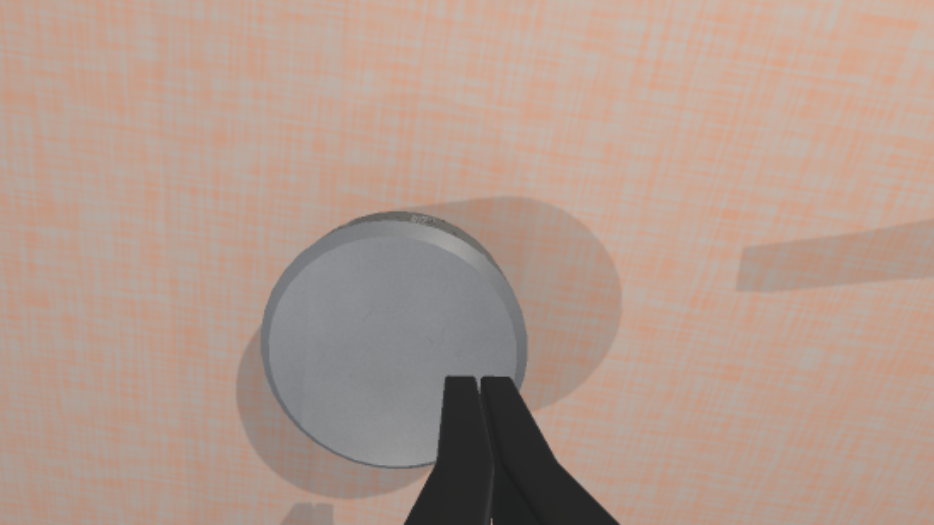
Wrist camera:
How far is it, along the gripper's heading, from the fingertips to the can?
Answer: 0.048 m
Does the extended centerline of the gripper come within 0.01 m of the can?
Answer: nope
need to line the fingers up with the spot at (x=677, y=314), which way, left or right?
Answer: right
